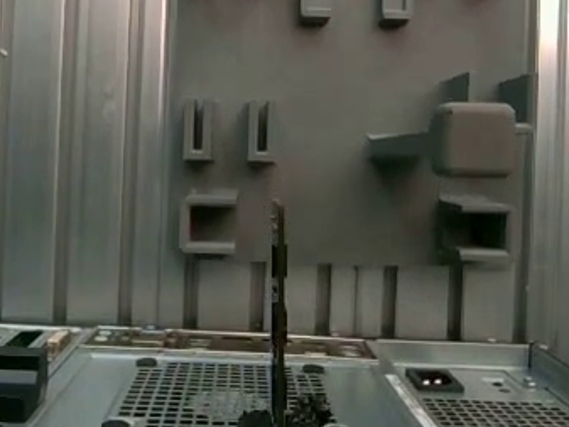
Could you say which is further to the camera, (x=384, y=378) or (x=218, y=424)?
(x=384, y=378)

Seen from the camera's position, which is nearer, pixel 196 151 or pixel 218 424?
pixel 218 424

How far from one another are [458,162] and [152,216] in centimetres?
19.9

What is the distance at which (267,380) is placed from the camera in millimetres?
318

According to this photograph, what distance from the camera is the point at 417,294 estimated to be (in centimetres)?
41.1

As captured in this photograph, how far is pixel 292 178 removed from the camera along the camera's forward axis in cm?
39.7

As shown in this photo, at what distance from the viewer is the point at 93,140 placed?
39.2cm

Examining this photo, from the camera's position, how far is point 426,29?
0.395 m

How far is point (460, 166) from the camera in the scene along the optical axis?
26.2 cm

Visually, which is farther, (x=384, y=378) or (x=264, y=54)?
(x=264, y=54)

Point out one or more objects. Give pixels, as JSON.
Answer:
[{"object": "stick", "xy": [279, 289]}]

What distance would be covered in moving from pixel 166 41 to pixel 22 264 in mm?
159

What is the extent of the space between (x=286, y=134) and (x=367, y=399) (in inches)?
6.41

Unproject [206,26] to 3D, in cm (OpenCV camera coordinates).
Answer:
(-4.6, -11.1, 38.7)

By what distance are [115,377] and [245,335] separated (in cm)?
10.4

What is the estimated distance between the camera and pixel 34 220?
1.288 ft

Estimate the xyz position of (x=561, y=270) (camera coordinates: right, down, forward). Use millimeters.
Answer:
(165, 34, 416)

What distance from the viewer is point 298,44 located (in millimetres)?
391
